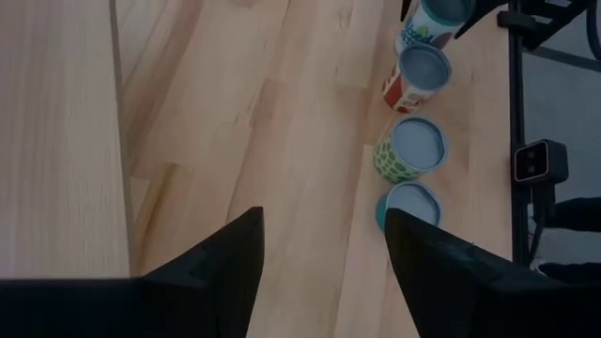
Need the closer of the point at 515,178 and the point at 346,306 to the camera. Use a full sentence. Of the point at 515,178 and the point at 346,306, nearest the camera position is the point at 346,306.
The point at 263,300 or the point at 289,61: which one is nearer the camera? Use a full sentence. Comparing the point at 263,300 and the point at 289,61, the smaller distance from the camera belongs to the point at 263,300.
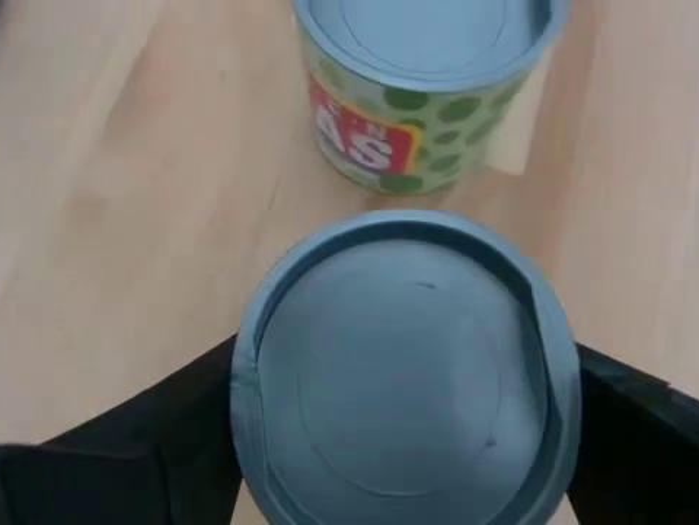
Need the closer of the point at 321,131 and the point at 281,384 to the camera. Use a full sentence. Of the point at 321,131 and the point at 281,384, nearest the camera position is the point at 281,384.
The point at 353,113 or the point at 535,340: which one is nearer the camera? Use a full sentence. Comparing the point at 353,113 and the point at 535,340, the smaller distance from the camera belongs to the point at 535,340.
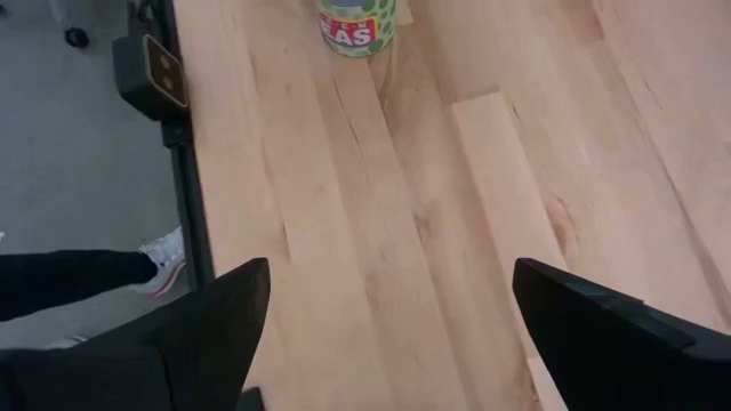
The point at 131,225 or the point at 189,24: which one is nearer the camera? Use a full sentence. Comparing the point at 131,225 and the point at 189,24, the smaller distance from the camera belongs to the point at 189,24.
